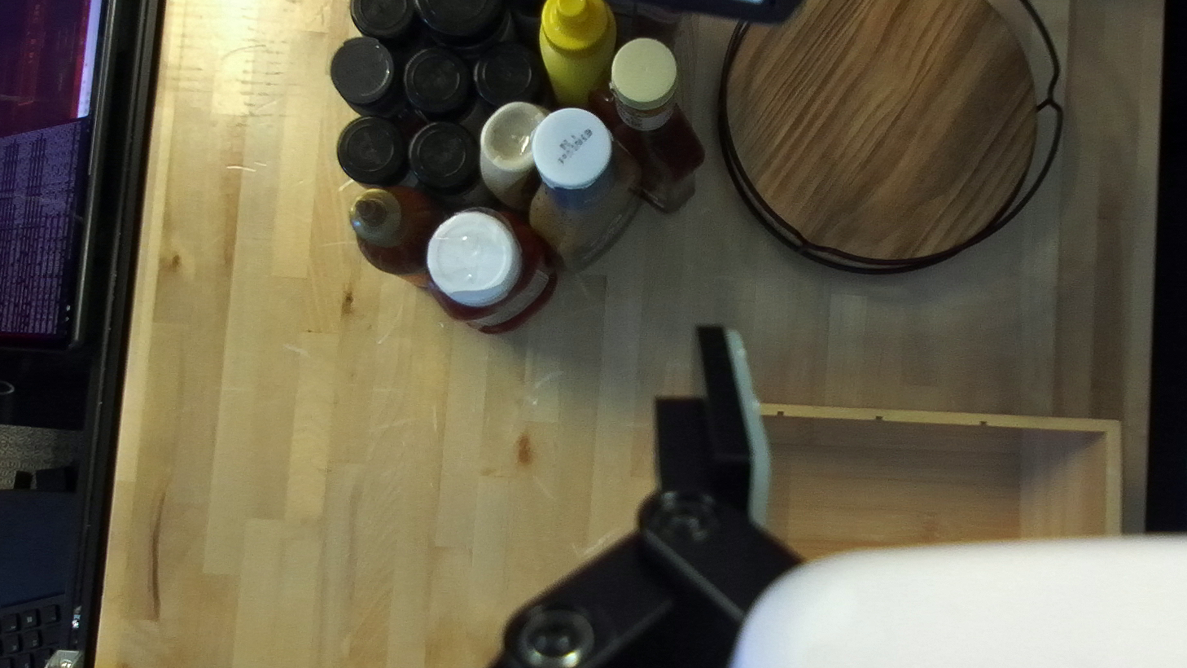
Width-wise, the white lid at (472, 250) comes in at 55 millimetres.
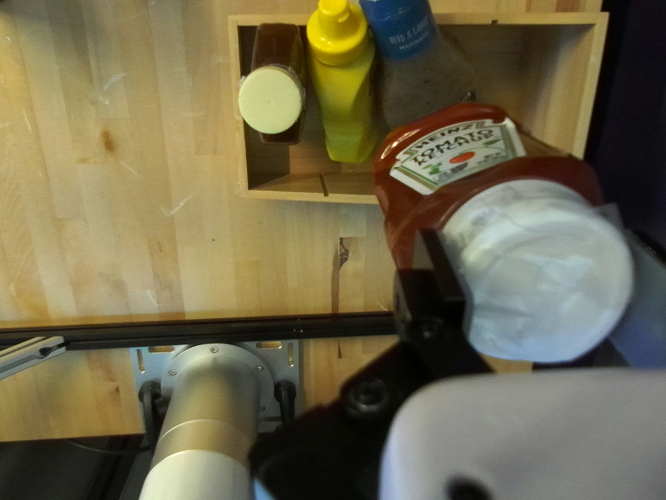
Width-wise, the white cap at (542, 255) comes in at 43 millimetres.
